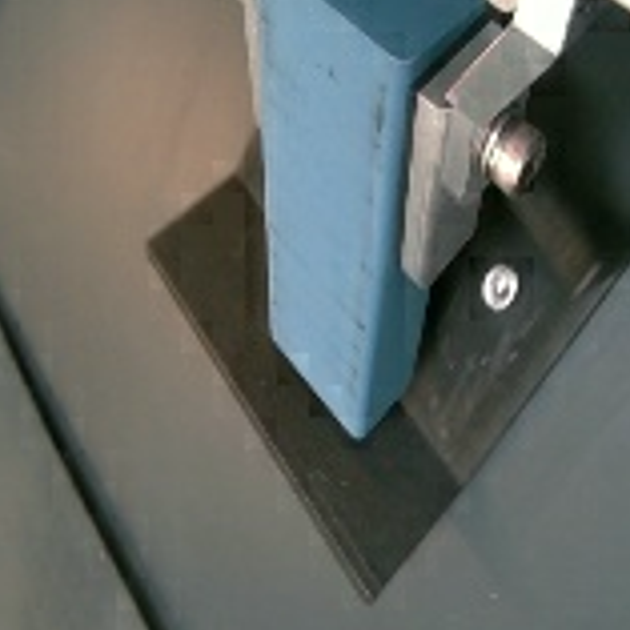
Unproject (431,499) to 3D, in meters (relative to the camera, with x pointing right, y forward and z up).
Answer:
(0.037, 0.197, -0.043)

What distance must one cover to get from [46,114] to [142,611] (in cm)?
18.5

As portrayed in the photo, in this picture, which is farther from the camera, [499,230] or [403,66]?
[499,230]

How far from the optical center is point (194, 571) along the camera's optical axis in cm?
27.7

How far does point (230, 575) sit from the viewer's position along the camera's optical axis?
0.870 feet

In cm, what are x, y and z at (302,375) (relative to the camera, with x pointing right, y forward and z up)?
(-0.4, 20.9, -1.5)

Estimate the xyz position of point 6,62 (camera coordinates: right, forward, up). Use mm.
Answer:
(-160, 323, 98)

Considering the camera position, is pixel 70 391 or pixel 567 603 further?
pixel 70 391

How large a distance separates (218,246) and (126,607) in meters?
0.142

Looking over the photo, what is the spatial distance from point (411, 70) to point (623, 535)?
0.128 metres

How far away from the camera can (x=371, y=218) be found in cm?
13.7

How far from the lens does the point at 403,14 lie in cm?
11.7

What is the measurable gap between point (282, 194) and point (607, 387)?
10.3 centimetres

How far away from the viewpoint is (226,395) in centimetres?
25.9

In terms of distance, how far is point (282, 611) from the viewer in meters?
0.251

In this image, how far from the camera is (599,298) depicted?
173 mm

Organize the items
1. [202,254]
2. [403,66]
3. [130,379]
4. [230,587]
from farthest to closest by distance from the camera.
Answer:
[130,379]
[230,587]
[202,254]
[403,66]

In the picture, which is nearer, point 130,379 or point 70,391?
point 130,379

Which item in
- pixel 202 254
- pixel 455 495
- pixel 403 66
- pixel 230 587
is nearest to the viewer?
pixel 403 66

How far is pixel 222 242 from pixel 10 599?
167 millimetres

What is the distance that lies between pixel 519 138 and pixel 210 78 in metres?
0.170

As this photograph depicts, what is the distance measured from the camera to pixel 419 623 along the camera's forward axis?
0.718ft

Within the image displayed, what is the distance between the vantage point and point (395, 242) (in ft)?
0.460
